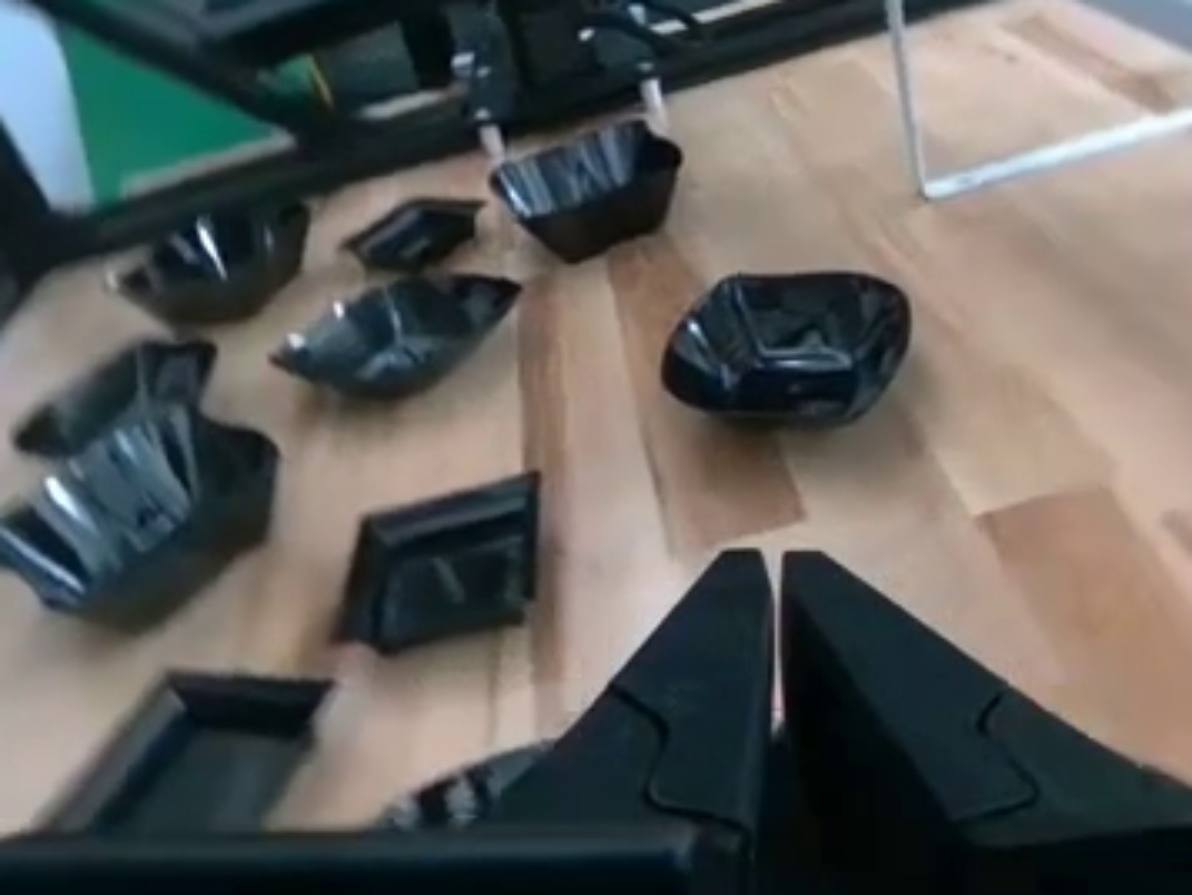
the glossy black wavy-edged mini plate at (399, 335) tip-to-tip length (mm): 97
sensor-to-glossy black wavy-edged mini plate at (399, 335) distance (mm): 474
